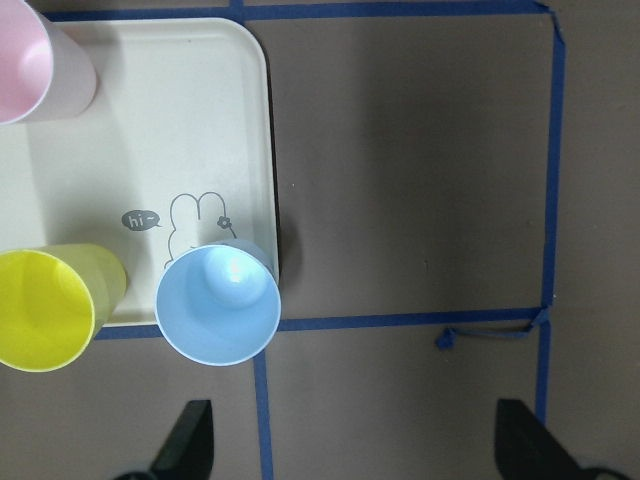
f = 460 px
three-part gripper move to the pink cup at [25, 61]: 22.2 cm to the left / 16.4 cm up / 18.1 cm forward
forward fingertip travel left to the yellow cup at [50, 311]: 17.0 cm
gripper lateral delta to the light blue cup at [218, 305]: 9.4 cm to the left
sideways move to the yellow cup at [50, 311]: 20.9 cm to the left
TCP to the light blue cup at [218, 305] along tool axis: 19.7 cm
